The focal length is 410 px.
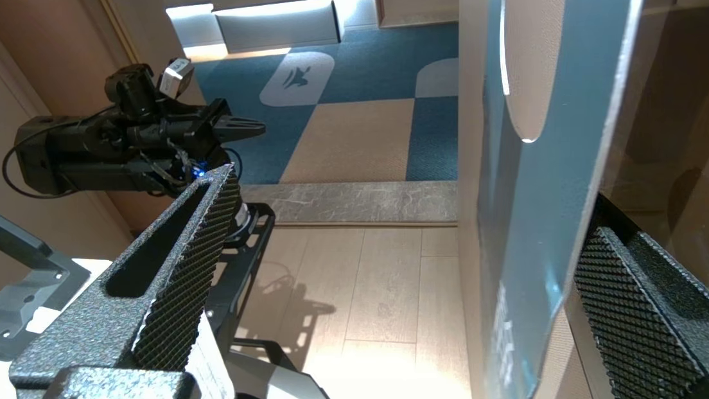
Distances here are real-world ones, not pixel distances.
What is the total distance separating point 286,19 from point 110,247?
7.121 ft

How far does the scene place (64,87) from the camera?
4.062ft

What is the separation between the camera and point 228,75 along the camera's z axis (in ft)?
10.02

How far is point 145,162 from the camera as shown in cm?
64.1

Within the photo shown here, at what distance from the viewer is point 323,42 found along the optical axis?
3.15 m

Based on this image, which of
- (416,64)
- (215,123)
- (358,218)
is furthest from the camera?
(416,64)

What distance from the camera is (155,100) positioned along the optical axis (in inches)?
23.37

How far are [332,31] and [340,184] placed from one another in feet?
5.98

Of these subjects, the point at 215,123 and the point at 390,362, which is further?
the point at 390,362

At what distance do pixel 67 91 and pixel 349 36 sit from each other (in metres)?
2.33

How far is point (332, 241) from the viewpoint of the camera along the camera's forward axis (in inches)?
58.35

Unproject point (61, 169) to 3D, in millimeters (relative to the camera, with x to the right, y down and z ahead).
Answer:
(-484, -49, 687)

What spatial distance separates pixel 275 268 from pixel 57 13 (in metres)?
0.95

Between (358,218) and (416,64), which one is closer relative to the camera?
(358,218)

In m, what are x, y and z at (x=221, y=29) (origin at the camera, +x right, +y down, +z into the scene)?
(-1.014, -1.296, 3.186)

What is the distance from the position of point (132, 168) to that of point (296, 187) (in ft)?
3.65

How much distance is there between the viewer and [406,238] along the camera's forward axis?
1430 millimetres

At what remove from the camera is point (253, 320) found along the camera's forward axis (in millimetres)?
1281

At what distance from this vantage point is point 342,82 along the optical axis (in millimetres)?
2574

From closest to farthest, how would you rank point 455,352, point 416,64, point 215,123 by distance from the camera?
point 215,123
point 455,352
point 416,64

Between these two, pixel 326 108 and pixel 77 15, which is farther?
pixel 326 108

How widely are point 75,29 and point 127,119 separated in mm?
749

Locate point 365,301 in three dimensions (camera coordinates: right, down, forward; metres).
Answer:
(0.034, 0.309, 1.257)
